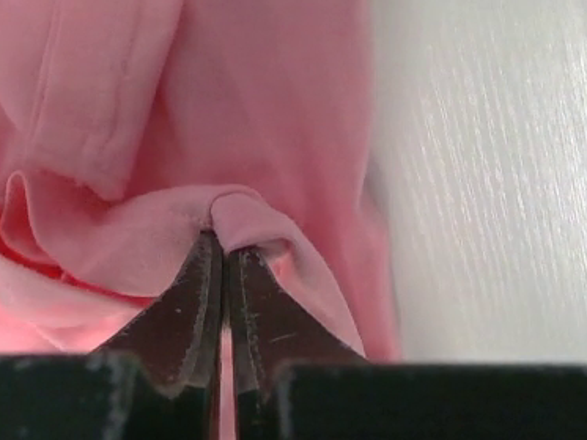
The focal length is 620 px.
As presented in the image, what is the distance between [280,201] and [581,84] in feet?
0.28

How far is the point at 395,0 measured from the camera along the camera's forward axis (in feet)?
0.54

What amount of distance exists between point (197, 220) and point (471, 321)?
89 mm

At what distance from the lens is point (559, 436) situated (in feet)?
0.11

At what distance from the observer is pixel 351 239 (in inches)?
7.20

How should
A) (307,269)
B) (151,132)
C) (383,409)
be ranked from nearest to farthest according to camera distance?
1. (383,409)
2. (307,269)
3. (151,132)

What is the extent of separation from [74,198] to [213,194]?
0.06 m

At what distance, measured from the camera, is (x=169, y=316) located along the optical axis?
0.09 metres

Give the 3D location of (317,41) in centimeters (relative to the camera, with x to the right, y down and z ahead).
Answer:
(0.6, -5.0, 17.0)

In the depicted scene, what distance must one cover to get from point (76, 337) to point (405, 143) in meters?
0.12

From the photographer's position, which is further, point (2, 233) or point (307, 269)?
point (2, 233)

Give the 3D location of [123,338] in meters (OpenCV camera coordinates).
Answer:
(-0.024, 0.016, 0.086)

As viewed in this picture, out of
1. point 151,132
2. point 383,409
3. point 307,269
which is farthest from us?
point 151,132

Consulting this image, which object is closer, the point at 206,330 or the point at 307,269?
the point at 206,330

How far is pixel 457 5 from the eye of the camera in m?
0.16

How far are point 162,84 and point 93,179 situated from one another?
3.8 cm

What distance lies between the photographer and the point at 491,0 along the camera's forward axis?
16.0cm

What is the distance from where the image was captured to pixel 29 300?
19.2 centimetres

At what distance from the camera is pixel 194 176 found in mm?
189

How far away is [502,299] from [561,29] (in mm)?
77

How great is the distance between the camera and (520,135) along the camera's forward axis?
17.0cm

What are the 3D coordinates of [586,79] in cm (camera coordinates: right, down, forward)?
(7.3, -3.6, 16.1)

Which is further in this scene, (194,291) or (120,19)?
(120,19)
